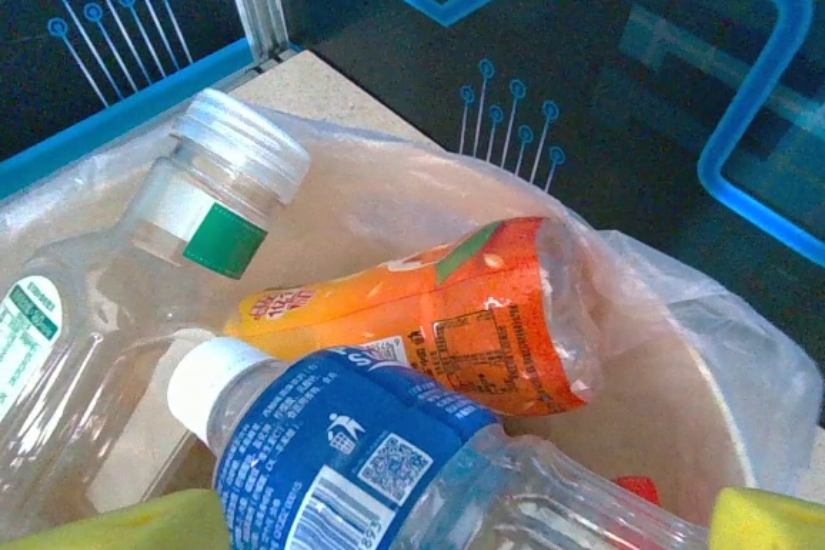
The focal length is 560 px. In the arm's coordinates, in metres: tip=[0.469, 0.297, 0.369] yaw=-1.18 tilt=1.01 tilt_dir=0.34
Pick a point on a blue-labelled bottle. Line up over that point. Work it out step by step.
Blue-labelled bottle: pixel (357, 489)
Spot straight below the gripper: (456, 542)
Offset right in the picture ≈ -0.020 m
Offset up in the picture ≈ 0.008 m
Picture right, in the arm's axes = (cos(yaw), sin(yaw)) = (cos(-1.18), sin(-1.18)) = (0.381, -0.925)
Picture up, in the arm's axes = (-sin(yaw), cos(yaw)) = (0.925, 0.381)
Move = offset right × picture right + offset up × picture up = -0.020 × (0.381, -0.925) + 0.008 × (0.925, 0.381) = (0.000, 0.022) m
Goal = tip + move = (0.469, 0.297) + (0.000, 0.022) = (0.469, 0.319) m
Distance to move = √(0.000² + 0.022²) = 0.022 m
Lined up before the move (within 0.02 m)? 0.022 ≥ 0.02, so no
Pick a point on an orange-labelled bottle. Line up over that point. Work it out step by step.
Orange-labelled bottle: pixel (428, 326)
Spot straight below the gripper: (456, 542)
Offset right in the picture ≈ -0.007 m
Offset up in the picture ≈ 0.061 m
Picture right, in the arm's axes = (cos(yaw), sin(yaw)) = (cos(-1.18), sin(-1.18)) = (0.381, -0.925)
Picture up, in the arm's axes = (-sin(yaw), cos(yaw)) = (0.925, 0.381)
Move = offset right × picture right + offset up × picture up = -0.007 × (0.381, -0.925) + 0.061 × (0.925, 0.381) = (0.054, 0.030) m
Goal = tip + move = (0.469, 0.297) + (0.054, 0.030) = (0.523, 0.327) m
Distance to move = √(0.054² + 0.030²) = 0.062 m
Lined up before the move (within 0.02 m)? 0.062 ≥ 0.02, so no
